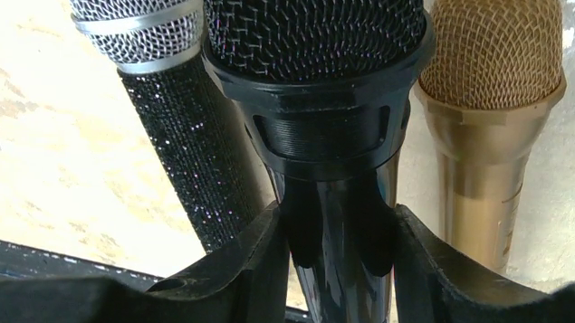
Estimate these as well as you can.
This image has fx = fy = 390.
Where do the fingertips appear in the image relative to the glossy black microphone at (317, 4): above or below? Below.
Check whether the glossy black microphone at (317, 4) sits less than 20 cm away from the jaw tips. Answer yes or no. Yes.
